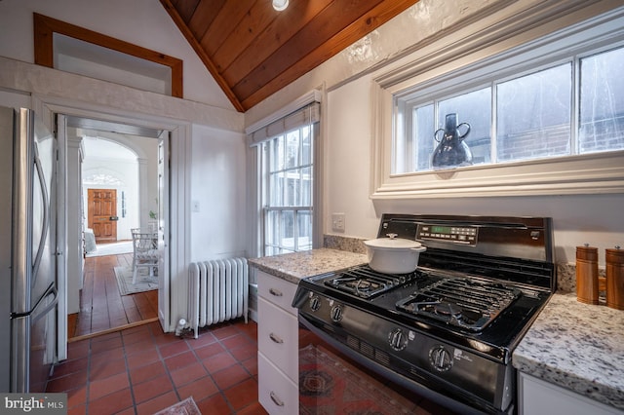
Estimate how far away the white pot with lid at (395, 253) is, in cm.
110.5
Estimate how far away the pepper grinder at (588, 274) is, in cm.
81.7
